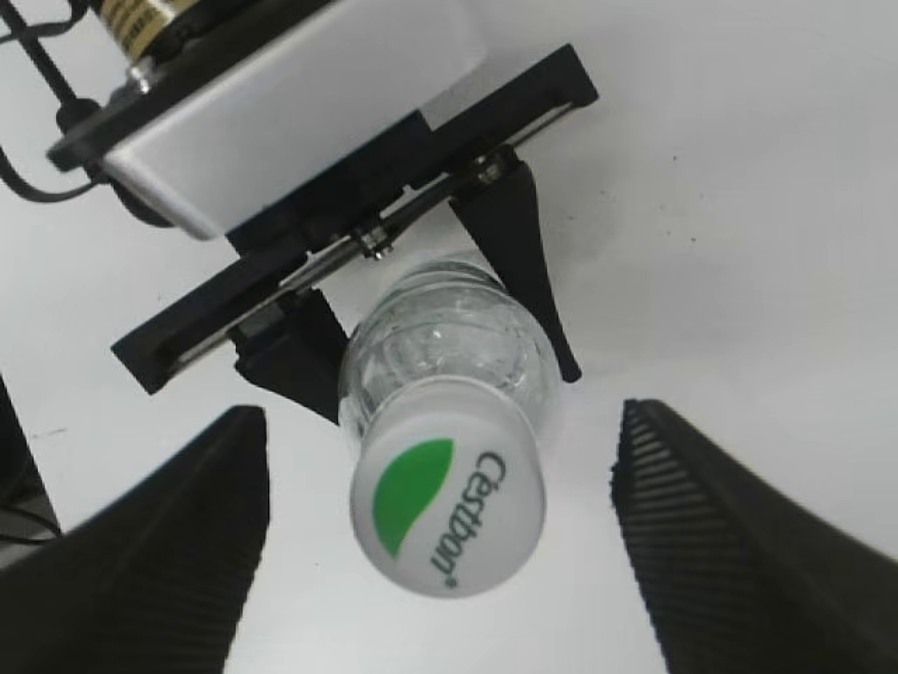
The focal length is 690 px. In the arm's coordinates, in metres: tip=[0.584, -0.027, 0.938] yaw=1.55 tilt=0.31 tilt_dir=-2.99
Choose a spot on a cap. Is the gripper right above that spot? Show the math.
Cap: pixel (448, 506)
Going straight down, the gripper lands at: (445, 455)
Gap right in the picture ≈ 0.001 m
Gap up in the picture ≈ -0.002 m
Picture right, in the arm's axes = (cos(yaw), sin(yaw)) = (cos(1.55), sin(1.55)) = (0.021, 1.000)
Picture up, in the arm's axes = (-sin(yaw), cos(yaw)) = (-1.000, 0.021)
Move = gap right × picture right + gap up × picture up = 0.001 × (0.021, 1.000) + (-0.002) × (-1.000, 0.021) = (0.002, 0.001) m
New position = tip + move = (0.584, -0.027) + (0.002, 0.001) = (0.586, -0.026) m
Length of the move = √(0.002² + 0.001²) = 0.002 m
Lined up (within 0.02 m)? 0.002 < 0.02, so yes
